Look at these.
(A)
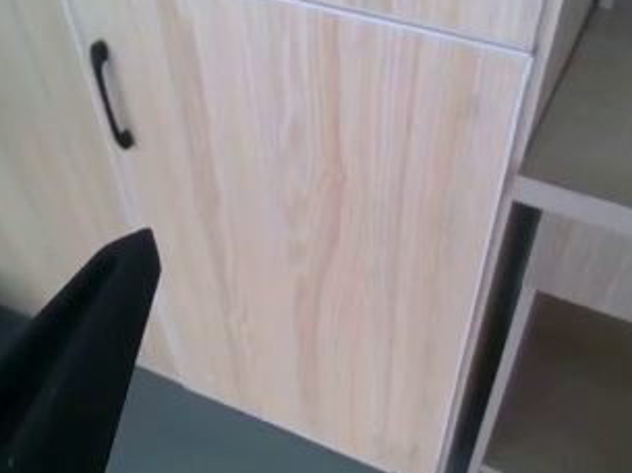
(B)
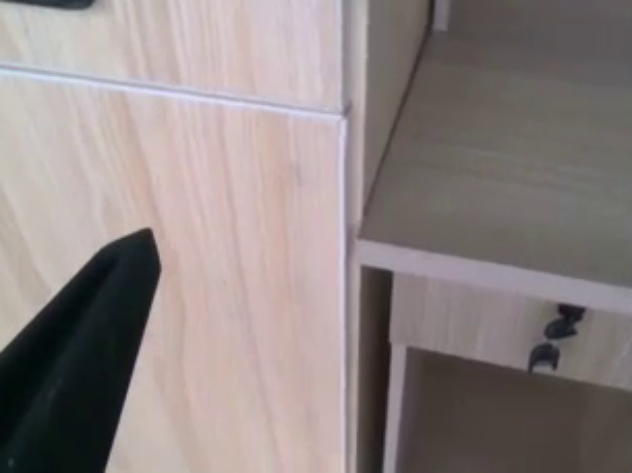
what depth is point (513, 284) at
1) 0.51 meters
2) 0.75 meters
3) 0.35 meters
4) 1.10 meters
1
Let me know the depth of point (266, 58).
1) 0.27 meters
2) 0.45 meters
2
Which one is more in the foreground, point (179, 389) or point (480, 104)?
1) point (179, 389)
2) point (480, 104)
2
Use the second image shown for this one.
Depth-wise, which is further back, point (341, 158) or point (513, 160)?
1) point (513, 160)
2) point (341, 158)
1
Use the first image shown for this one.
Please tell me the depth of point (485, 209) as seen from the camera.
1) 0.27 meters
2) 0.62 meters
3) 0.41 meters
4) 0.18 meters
2
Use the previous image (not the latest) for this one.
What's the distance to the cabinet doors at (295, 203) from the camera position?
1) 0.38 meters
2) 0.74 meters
2
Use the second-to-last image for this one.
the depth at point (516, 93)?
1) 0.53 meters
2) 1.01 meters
1
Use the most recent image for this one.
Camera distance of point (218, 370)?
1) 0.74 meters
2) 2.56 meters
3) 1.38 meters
1
